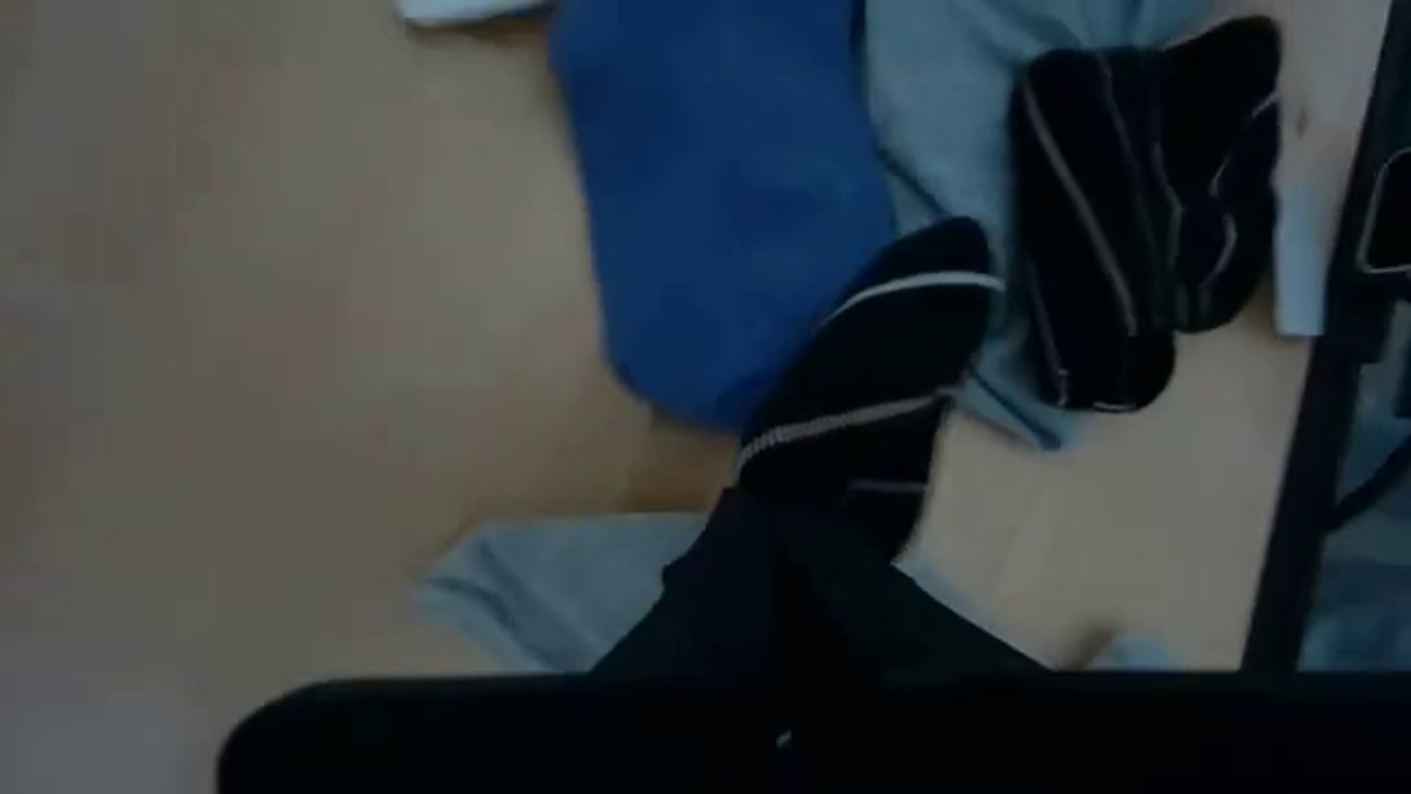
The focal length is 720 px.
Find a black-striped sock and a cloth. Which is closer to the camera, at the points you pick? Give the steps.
Black-striped sock: at (834, 453), depth ≈ 13.4 cm
Cloth: at (741, 228), depth ≈ 19.3 cm
Compare the depths: 13.4 < 19.3
Closer to the camera: black-striped sock
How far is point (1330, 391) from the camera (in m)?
0.239
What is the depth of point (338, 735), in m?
0.035
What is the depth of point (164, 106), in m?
0.177
